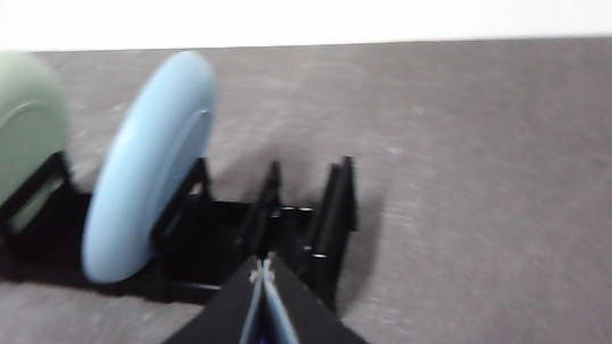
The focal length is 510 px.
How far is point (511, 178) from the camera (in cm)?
48.3
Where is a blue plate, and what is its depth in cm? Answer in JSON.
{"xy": [162, 135], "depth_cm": 34.3}
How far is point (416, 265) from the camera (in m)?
0.424
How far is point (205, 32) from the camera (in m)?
0.851
